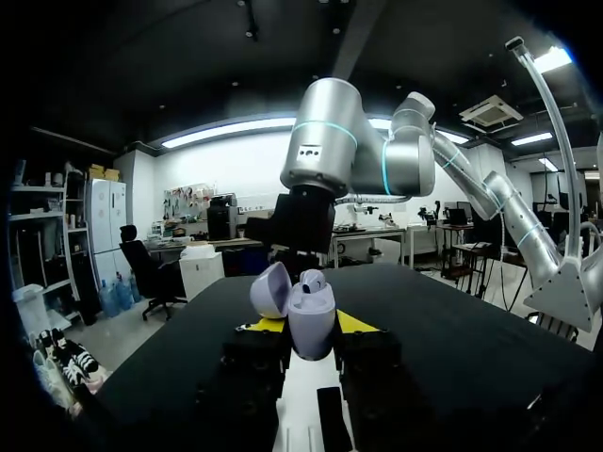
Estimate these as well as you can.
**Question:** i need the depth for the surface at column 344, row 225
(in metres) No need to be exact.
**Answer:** Depth: 2.7 m.

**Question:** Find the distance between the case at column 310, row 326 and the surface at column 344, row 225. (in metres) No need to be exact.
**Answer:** Around 2.6 m.

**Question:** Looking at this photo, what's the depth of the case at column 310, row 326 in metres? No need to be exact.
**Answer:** 0.1 m from the camera.

